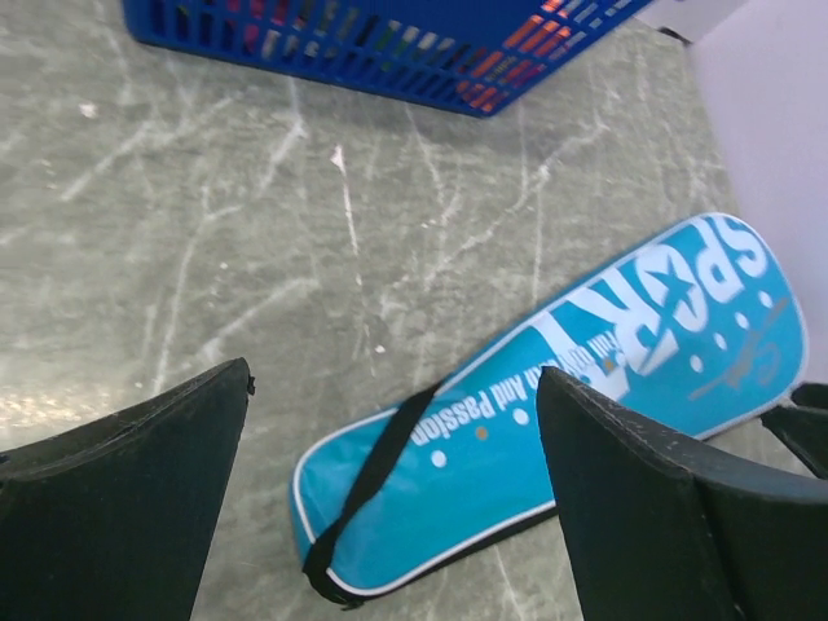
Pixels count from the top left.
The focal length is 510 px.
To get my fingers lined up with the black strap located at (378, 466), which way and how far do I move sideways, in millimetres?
16 millimetres left.
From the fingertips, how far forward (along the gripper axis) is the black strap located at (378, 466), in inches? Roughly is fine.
2 inches.
